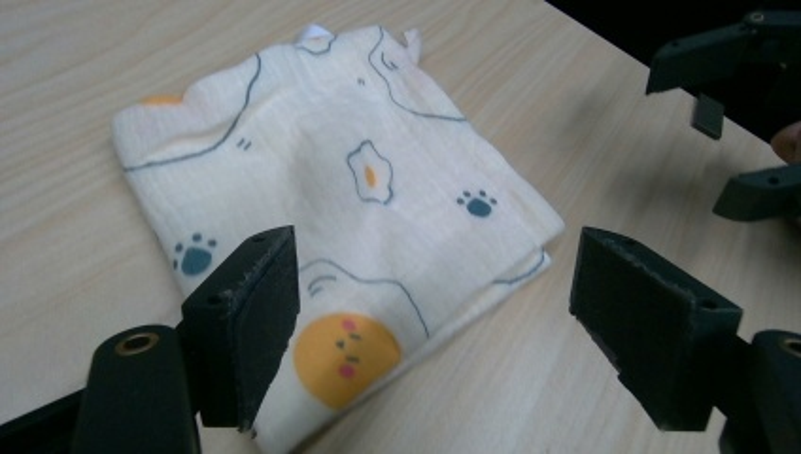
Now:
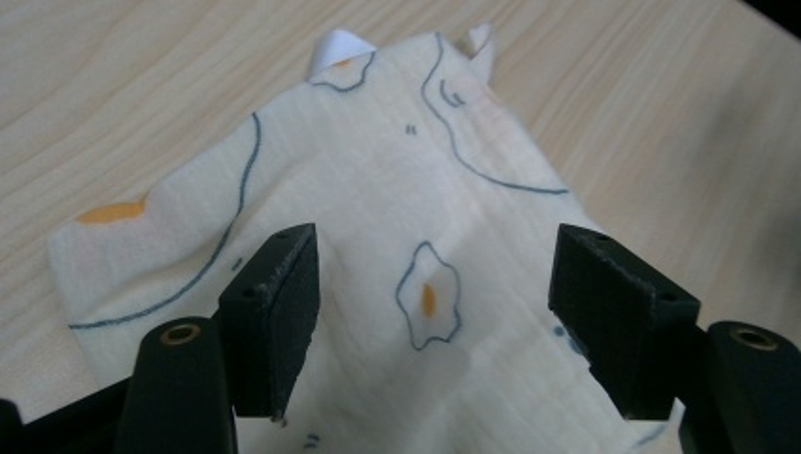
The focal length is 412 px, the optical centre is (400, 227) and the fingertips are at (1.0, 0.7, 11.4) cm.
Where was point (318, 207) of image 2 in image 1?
[296, 112]
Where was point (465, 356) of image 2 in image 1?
[396, 214]
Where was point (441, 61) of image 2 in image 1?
[381, 40]
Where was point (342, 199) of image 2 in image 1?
[313, 110]
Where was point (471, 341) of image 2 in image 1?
[400, 205]
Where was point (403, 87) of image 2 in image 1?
[356, 55]
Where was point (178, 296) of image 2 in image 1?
[201, 154]
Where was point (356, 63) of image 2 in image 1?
[324, 39]
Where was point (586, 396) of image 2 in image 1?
[478, 240]
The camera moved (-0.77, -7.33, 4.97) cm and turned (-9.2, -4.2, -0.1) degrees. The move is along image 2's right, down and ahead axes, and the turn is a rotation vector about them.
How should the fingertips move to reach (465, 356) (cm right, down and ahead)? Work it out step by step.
Same point in image 1: (396, 214)
Lens distortion: small
Without the rotation = (396, 214) rotated by (9.2, 4.2, 0.1) degrees = (427, 147)
Parallax in y = 147 - 356 = -209 px
Pixels from centre = 147 - 227 = -80 px
Depth = (focal length · move down - pixels from centre · move ahead) / parallax = (412 · (-7.33) - (-80) · 4.97) / (-209) = (-3019.96 - (-397.6)) / (-209) = -2622.36 / (-209) = 12.5 cm
Right of the camera = (x - centre x) · depth / focal length = (465 - 400) · 12.5 / 412 = 2.0 cm
Down from the camera = (y - centre y) · depth / focal length = (356 - 227) · 12.5 / 412 = 3.9 cm
Offset = (right, down, depth) - fingertips = (2.0, 3.9, 12.5) - (1.0, 0.7, 11.4) = (1.0, 3.2, 1.1) cm
Between the fingers? no
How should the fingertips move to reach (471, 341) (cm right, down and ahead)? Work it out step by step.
Same point in image 1: (400, 205)
Lens distortion: small
Without the rotation = (400, 205) rotated by (9.2, 4.2, 0.1) degrees = (431, 137)
Parallax in y = 137 - 341 = -204 px
Pixels from centre = 137 - 227 = -90 px
Depth = (focal length · move down - pixels from centre · move ahead) / parallax = (412 · (-7.33) - (-90) · 4.97) / (-204) = (-3019.96 - (-447.3)) / (-204) = -2572.66 / (-204) = 12.6 cm
Right of the camera = (x - centre x) · depth / focal length = (471 - 400) · 12.6 / 412 = 2.2 cm
Down from the camera = (y - centre y) · depth / focal length = (341 - 227) · 12.6 / 412 = 3.5 cm
Offset = (right, down, depth) - fingertips = (2.2, 3.5, 12.6) - (1.0, 0.7, 11.4) = (1.2, 2.8, 1.2) cm
Between the fingers? no
